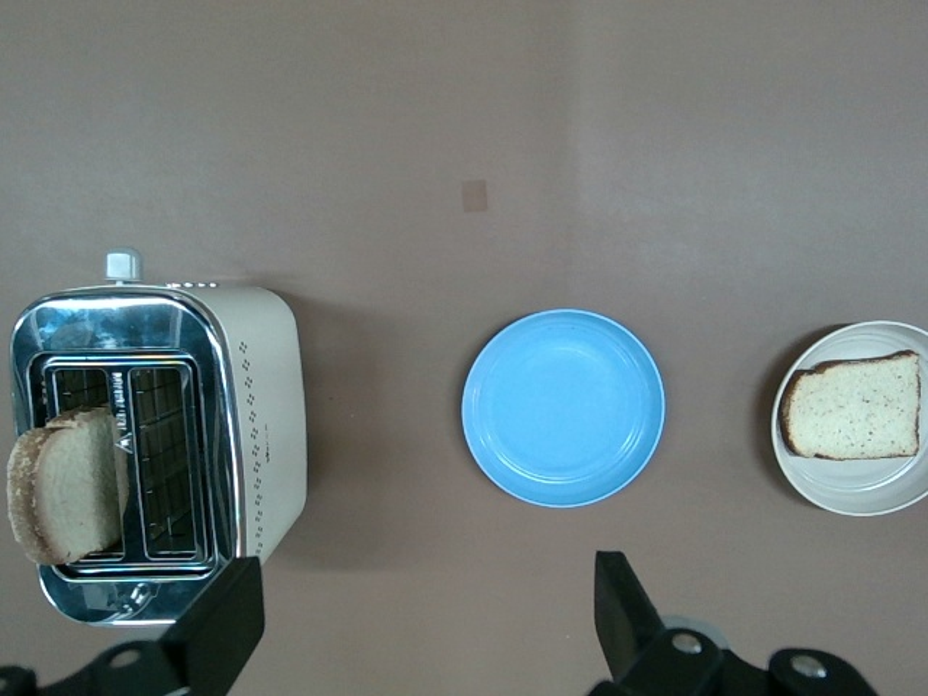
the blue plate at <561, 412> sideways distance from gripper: right: 103 mm
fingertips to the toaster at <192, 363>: 289 mm
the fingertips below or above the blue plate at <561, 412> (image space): below
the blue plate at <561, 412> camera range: 564 mm
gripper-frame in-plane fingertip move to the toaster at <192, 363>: left: 180 mm / up: 37 mm
